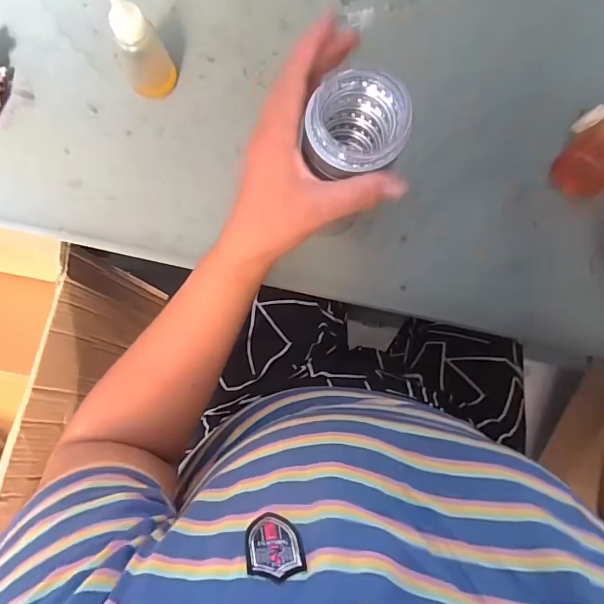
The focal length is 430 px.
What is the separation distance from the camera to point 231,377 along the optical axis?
48.8 cm

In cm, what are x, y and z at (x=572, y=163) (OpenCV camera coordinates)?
(26.1, -13.5, 43.9)

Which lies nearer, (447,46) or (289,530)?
(289,530)

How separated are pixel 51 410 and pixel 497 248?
1.735ft

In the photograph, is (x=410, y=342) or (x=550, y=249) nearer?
(x=550, y=249)

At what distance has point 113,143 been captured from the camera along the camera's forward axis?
451mm

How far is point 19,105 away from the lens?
44.7 cm

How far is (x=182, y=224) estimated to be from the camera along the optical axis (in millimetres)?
446

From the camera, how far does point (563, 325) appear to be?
455mm

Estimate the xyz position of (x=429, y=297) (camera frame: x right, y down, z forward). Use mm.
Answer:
(128, -5, 450)

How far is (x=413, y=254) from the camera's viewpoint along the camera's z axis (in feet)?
1.489

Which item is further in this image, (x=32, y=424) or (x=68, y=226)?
(x=32, y=424)

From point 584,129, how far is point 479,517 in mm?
379

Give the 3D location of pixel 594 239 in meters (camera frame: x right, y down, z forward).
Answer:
(0.293, -0.063, 0.456)

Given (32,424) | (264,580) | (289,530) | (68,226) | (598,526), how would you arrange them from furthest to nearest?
(32,424) → (68,226) → (598,526) → (289,530) → (264,580)

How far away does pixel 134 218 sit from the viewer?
43.7 cm

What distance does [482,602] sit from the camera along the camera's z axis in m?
0.234

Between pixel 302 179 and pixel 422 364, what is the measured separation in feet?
1.259

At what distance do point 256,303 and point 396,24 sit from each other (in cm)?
34.1

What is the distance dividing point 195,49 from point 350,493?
46.7 centimetres

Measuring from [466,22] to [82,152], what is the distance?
437 mm

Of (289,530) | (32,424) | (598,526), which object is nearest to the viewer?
(289,530)

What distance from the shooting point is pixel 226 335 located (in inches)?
13.22
